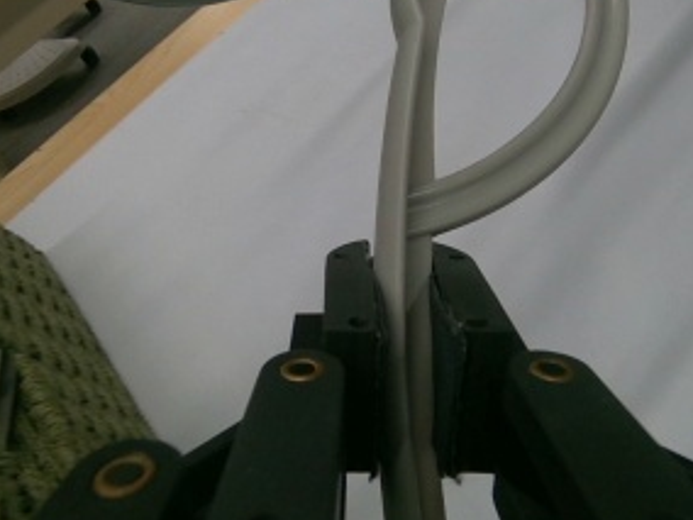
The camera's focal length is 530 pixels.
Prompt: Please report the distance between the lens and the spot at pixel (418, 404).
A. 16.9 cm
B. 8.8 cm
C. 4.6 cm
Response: B.

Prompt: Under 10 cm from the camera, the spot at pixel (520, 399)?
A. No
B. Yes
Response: B.

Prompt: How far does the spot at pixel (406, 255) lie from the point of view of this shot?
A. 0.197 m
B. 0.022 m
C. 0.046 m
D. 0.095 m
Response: D.

